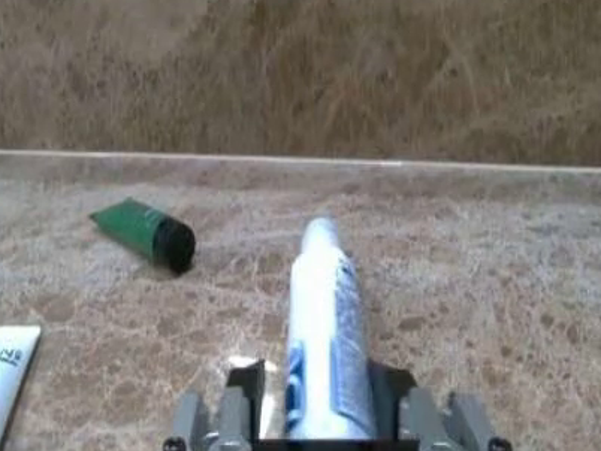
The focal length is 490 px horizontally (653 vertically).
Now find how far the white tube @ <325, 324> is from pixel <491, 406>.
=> The distance is about 3.5 inches.
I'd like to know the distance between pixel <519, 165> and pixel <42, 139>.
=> Looks like 17.7 inches.
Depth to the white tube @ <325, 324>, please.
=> That's 8.6 inches.
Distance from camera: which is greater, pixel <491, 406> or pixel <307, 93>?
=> Pixel <307, 93>, it's more distant.
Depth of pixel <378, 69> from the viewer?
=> The depth is 15.7 inches.
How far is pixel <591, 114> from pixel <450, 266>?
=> 6.3 inches
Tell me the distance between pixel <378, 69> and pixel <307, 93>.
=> roughly 2.5 inches
